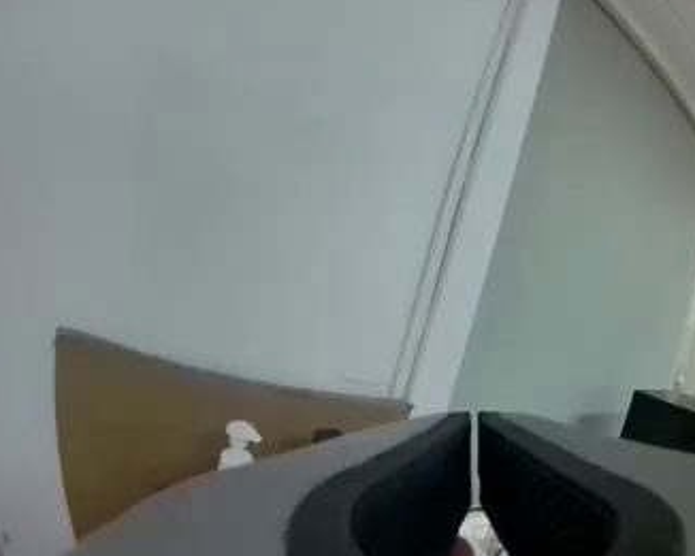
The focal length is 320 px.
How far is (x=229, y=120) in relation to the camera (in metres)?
0.509

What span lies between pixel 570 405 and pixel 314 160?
1230mm

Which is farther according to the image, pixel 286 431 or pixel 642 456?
pixel 286 431

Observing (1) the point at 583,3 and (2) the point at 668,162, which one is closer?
(1) the point at 583,3

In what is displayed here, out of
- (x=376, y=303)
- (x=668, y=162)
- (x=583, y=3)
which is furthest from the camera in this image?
(x=668, y=162)

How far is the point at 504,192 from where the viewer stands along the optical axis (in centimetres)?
58.9

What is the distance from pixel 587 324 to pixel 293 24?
127.5cm

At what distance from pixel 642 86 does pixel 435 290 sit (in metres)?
1.486

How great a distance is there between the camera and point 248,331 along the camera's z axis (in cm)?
55.4

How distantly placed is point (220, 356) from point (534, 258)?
865 millimetres

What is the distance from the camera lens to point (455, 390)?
2.908 feet

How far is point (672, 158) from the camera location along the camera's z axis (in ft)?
3.273

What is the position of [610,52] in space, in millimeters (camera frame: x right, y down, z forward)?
(1012, -970, 836)

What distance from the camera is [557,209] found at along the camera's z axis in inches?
34.34

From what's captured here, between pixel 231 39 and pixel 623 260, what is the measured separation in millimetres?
1452

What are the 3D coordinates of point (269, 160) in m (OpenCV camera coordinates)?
(-0.133, -0.187, 0.530)

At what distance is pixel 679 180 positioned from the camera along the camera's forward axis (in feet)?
3.377

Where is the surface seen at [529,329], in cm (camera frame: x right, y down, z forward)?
(56.8, 17.7, 91.0)

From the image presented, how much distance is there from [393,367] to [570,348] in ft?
2.587

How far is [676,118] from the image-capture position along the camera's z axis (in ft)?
3.219

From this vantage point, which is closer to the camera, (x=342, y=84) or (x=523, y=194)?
(x=342, y=84)

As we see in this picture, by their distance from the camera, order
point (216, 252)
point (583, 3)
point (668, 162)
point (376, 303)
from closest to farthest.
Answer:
point (216, 252)
point (376, 303)
point (583, 3)
point (668, 162)

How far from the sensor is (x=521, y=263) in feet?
2.848
